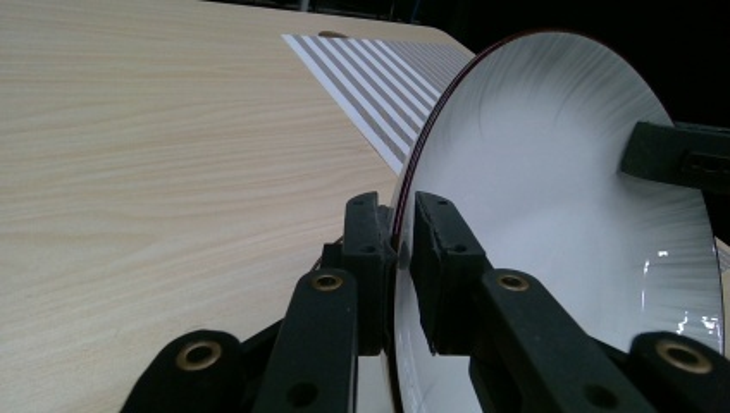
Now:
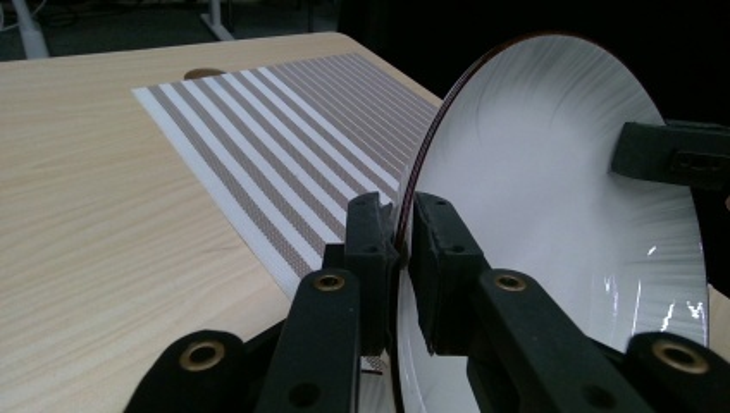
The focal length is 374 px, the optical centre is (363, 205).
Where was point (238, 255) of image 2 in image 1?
[370, 157]
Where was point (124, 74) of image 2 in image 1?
[273, 24]
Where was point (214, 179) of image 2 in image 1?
[348, 105]
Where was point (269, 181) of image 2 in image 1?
[390, 116]
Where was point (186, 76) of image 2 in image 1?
[320, 34]
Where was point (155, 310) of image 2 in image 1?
[313, 175]
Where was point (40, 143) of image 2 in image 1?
[220, 55]
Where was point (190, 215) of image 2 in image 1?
[332, 124]
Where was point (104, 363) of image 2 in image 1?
[280, 197]
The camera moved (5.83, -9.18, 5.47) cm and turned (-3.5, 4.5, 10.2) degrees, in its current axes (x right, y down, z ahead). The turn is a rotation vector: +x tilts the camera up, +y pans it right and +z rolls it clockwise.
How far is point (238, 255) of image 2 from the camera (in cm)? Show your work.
Match in image 1: (370, 157)
Lens distortion: small
With the camera's turn undone = (370, 157) rotated by (3.5, -4.5, -10.2) degrees = (330, 136)
Parallax in y = 136 - 255 = -119 px
Pixels from centre = 136 - 205 = -69 px
Depth = (focal length × move down - pixels from centre × move ahead) / parallax = (374 × (-9.18) - (-69) × 5.47) / (-119) = (-3433.32 - (-377.43)) / (-119) = -3055.89 / (-119) = 25.7 cm
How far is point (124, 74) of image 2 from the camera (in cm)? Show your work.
Match in image 1: (273, 24)
Lens distortion: small
With the camera's turn undone = (273, 24) rotated by (3.5, -4.5, -10.2) degrees = (203, 13)
Parallax in x = 203 - 124 = 79 px
Pixels from centre = 203 - 363 = -160 px
Depth = (focal length × move right - pixels from centre × move ahead) / parallax = (374 × 5.83 - (-160) × 5.47) / 79 = (2180.42 - (-875.2)) / 79 = 3055.62 / 79 = 38.7 cm
